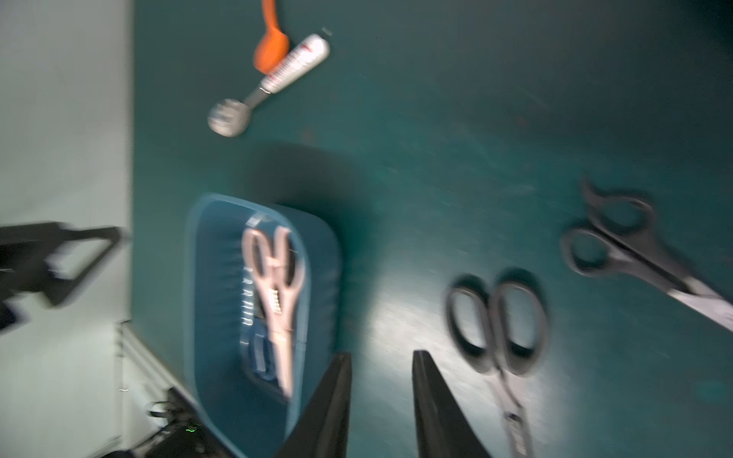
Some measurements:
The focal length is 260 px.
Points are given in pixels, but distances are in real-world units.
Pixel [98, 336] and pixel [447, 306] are 69.9 centimeters apart.
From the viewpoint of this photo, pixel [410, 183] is 22.2 centimeters away.
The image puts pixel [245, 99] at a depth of 31.1 centimeters.
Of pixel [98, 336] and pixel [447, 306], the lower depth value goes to pixel [447, 306].
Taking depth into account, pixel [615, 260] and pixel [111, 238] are 40.0 centimeters apart.
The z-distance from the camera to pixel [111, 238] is 23.7 centimeters.
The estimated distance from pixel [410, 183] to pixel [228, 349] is 30.3 centimeters.
